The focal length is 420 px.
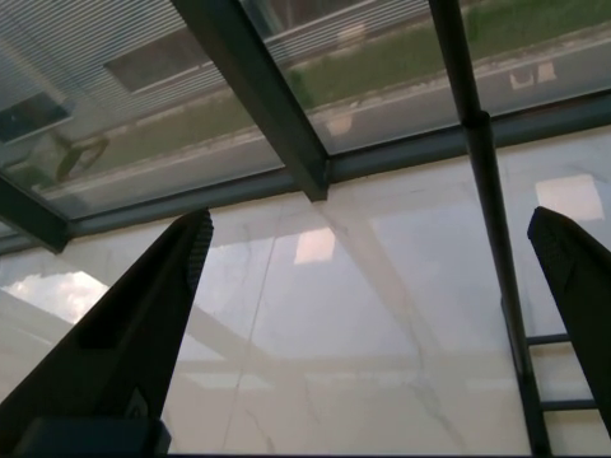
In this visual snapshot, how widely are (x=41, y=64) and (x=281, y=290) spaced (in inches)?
46.54

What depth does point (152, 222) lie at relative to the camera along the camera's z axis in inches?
79.86

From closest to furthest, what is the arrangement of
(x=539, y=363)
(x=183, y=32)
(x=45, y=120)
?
(x=539, y=363) → (x=183, y=32) → (x=45, y=120)

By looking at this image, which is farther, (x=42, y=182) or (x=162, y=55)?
(x=42, y=182)

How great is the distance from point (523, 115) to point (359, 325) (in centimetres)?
84.4

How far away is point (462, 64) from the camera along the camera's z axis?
29.9 centimetres

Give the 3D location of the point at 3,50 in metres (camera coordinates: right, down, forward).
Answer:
(-1.052, -0.626, 1.510)

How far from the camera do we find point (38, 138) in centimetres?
188.0

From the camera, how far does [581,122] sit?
117.5cm

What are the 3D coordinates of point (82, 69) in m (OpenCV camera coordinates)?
(-0.789, -0.567, 1.514)

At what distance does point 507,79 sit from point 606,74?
0.906ft

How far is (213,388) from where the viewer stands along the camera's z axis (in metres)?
1.318

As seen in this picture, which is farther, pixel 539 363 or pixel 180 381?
pixel 180 381

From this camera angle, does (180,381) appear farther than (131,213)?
No

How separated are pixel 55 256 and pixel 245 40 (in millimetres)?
1799

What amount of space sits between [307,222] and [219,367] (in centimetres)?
57.4

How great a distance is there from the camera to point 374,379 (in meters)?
1.088

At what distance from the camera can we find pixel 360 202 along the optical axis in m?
1.441

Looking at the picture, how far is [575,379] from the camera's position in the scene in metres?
0.868

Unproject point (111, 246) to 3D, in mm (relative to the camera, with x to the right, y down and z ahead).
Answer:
(-955, 86, 2103)

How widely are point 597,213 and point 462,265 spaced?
1.215 ft

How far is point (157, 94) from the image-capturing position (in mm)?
1549

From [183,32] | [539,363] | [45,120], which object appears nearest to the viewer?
[539,363]
